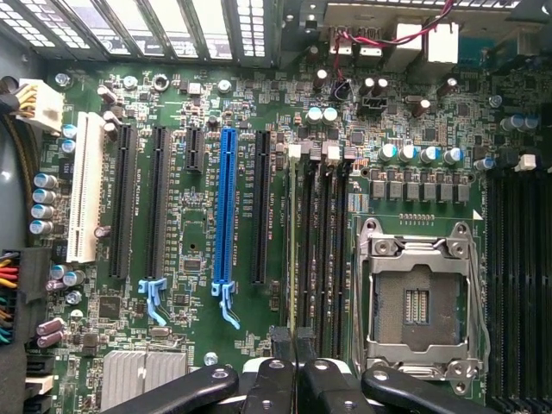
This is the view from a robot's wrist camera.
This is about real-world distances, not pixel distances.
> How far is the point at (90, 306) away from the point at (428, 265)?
20.2 centimetres
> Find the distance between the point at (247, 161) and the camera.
20.9 centimetres
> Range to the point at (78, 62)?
21.1 centimetres
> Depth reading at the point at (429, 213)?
20.9 centimetres
